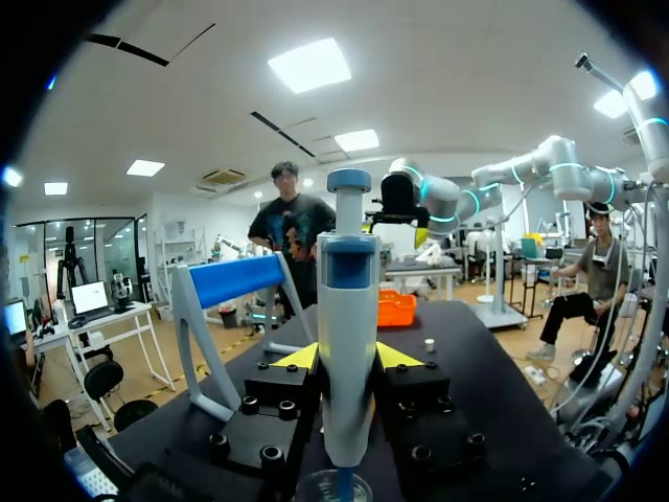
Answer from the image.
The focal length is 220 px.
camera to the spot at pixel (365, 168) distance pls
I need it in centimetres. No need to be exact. Depth: 436 cm.
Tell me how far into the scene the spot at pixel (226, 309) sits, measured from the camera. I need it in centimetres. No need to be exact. It's 279 cm away.
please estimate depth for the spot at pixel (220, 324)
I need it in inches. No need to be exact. Around 115 in.
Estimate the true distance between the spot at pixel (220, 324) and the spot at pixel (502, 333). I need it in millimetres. Roughly 3731 mm.
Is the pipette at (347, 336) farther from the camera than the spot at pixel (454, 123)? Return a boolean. false
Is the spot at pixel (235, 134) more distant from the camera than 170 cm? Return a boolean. true
